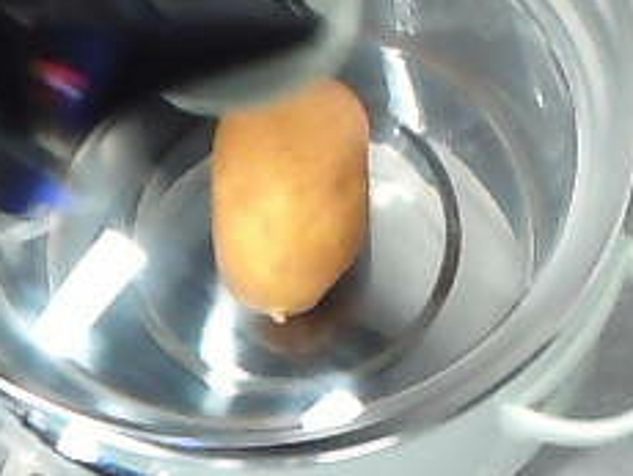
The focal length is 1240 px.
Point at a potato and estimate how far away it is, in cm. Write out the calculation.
Position in the image: (287, 160)
Opposite edges: (213, 199), (367, 199)
Size in the image = 367 - 213 = 154 px
True size: about 5.5 cm
Distance from the camera = focal length * true size / size in the image = 1240 * 5.5 / 154 = 44.3 cm
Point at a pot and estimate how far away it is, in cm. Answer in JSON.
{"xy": [202, 427], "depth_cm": 36.6}
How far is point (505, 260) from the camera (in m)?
0.472
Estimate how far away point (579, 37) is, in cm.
41.5
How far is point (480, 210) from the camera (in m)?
0.487
